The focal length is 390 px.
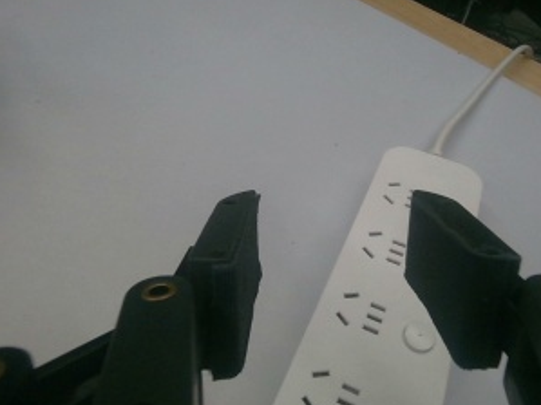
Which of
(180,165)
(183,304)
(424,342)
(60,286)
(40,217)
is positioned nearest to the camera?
(183,304)

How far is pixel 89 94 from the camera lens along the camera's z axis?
347 mm

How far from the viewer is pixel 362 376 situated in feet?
0.565

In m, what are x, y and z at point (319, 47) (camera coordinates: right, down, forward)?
(0.051, -0.161, 0.405)

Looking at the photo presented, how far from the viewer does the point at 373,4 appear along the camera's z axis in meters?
0.479

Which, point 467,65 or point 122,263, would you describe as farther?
point 467,65

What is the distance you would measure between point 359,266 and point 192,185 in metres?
0.135

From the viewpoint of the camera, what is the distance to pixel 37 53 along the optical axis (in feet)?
1.269

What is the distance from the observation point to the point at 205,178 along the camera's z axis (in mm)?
287

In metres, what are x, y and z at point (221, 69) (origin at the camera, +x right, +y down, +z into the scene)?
(-0.046, -0.127, 0.376)

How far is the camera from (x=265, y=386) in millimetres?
199

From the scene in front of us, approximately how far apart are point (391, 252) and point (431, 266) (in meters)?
0.131

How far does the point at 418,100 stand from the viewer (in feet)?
1.150

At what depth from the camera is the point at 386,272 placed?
0.673 ft

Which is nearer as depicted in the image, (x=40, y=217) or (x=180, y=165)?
(x=40, y=217)

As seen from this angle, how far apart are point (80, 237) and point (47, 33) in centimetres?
27.3

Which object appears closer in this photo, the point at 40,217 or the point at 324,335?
the point at 324,335

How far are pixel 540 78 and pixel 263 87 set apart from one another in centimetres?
28.1

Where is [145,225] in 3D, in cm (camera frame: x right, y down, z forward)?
(-8.1, 1.5, 26.1)

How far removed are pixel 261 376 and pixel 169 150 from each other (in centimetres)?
18.0

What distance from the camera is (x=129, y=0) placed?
0.462 m

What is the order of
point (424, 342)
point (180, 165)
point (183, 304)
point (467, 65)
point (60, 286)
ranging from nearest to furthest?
point (183, 304) → point (424, 342) → point (60, 286) → point (180, 165) → point (467, 65)

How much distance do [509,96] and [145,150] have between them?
0.328m
